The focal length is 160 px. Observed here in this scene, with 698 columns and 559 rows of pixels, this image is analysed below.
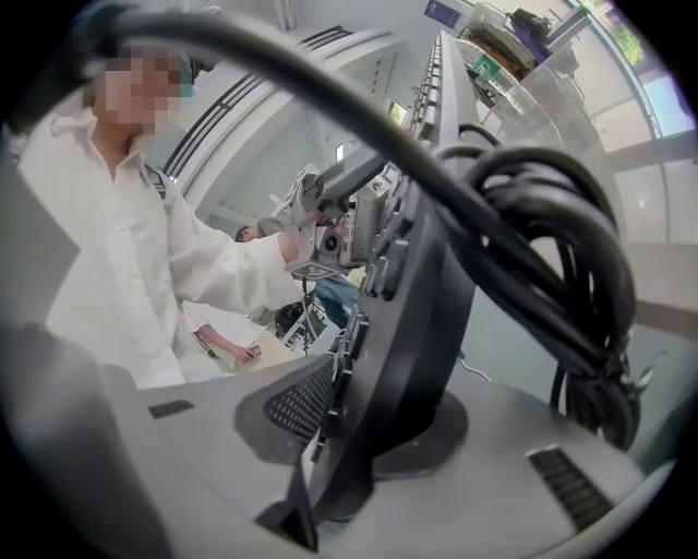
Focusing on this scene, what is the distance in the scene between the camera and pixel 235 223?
2.521 meters

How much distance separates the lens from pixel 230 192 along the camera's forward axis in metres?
1.975

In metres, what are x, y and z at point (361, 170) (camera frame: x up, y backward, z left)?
(0.100, -0.144, -0.011)

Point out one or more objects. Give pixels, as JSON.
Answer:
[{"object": "cable", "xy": [567, 207]}]

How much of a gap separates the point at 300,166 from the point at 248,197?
128.7cm

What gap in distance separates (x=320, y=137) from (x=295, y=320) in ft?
9.702

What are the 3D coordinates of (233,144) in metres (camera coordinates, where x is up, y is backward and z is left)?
(1.432, -1.308, 1.293)

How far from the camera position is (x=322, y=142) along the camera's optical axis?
250.5 centimetres

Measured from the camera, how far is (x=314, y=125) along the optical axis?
2086 mm

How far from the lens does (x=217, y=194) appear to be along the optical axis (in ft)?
5.009

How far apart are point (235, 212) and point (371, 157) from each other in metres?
2.870

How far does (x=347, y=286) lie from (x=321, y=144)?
290.8cm

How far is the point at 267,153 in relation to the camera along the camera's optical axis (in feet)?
6.677

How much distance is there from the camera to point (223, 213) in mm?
1877

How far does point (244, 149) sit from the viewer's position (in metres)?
1.391
